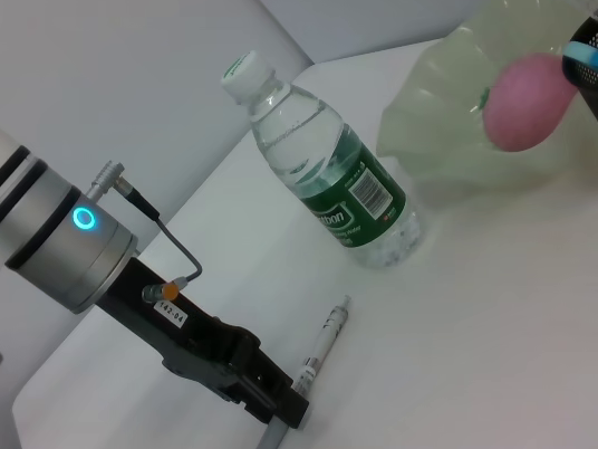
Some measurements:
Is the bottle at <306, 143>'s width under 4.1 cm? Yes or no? no
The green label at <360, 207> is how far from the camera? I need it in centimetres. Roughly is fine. ~46 cm
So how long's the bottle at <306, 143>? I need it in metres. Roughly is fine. ~0.18 m
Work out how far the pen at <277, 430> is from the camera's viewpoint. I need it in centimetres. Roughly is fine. ~43 cm
